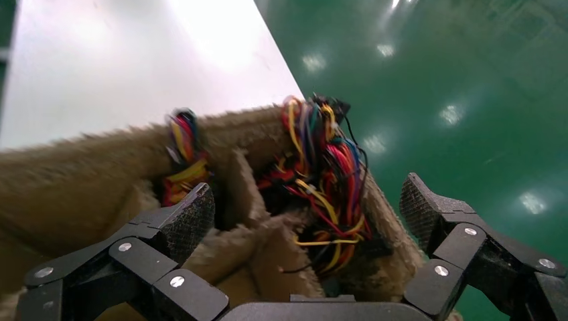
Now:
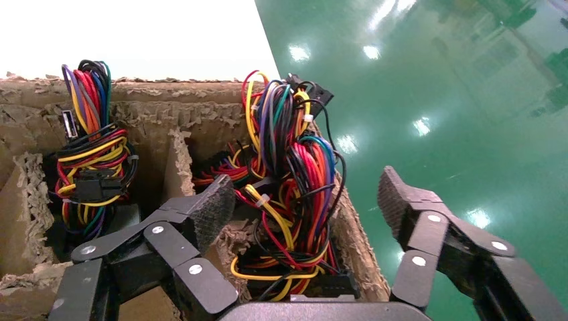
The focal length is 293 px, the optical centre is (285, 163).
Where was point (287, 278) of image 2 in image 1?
[335, 242]
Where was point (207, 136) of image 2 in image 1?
[258, 151]
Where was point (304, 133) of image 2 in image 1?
[333, 137]
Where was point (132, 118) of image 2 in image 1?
[206, 145]
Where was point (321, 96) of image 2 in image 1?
[342, 108]
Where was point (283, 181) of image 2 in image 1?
[322, 175]
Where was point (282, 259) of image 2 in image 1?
[330, 231]
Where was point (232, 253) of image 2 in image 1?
[293, 232]
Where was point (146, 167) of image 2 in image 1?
[216, 181]
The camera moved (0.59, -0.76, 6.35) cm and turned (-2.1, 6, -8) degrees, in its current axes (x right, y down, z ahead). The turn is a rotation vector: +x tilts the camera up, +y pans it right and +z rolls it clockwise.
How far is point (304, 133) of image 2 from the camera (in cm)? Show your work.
Same point in image 1: (333, 137)
Lens distortion: small
Corrected for the turn = (333, 137) rotated by (2.1, -6, 8) degrees = (306, 131)
Shift in x = 306 - 304 = 2 px, too small to triangulate
Depth by eye: about 19.0 cm
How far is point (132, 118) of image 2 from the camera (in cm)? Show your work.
Same point in image 1: (206, 145)
Lens distortion: small
Corrected for the turn = (206, 145) rotated by (2.1, -6, 8) degrees = (176, 120)
Shift in x = 176 - 132 = 44 px
Pixels from centre = 176 - 285 = -109 px
Depth = (focal length * move right - pixels from centre * move ahead) / shift = (293 * 0.59 - (-109) * 6.35) / 44 = (172.87 - (-692.15)) / 44 = 865.02 / 44 = 19.7 cm
